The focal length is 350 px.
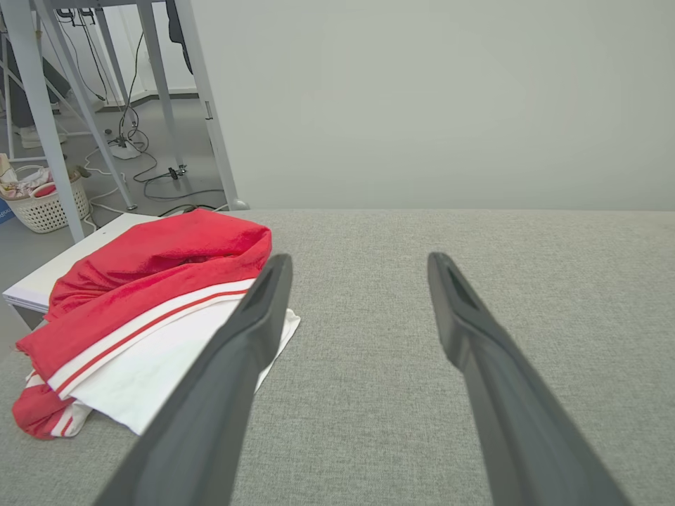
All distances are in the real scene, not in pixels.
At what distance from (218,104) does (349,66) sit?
0.861 ft

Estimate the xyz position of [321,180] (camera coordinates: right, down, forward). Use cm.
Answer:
(-3.2, -15.2, 70.3)

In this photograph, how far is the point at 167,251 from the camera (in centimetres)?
30.9

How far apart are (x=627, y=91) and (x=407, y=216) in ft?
1.428

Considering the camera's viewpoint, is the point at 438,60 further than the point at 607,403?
Yes

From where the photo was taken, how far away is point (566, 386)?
234 mm

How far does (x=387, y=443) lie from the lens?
217 mm

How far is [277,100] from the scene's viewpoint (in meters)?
0.620

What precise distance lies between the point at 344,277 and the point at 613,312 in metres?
0.236

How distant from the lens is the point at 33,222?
1.176 m

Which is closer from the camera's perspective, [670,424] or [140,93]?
[670,424]

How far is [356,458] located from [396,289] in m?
0.150

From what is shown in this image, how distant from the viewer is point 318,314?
30.4 cm

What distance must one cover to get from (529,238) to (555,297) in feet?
0.333

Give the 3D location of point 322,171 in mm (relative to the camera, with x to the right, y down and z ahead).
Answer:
(-30, -168, 690)

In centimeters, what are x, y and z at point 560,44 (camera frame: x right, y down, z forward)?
(34.1, -32.0, 49.3)

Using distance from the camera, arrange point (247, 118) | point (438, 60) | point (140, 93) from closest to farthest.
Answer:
1. point (438, 60)
2. point (247, 118)
3. point (140, 93)

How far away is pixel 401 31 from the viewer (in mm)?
521

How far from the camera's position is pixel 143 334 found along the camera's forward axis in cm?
25.8

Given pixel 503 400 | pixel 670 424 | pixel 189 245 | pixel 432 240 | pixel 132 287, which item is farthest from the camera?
pixel 432 240

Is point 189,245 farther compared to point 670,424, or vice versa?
point 189,245

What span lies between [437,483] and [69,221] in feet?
3.879

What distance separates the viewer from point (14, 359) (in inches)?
12.13
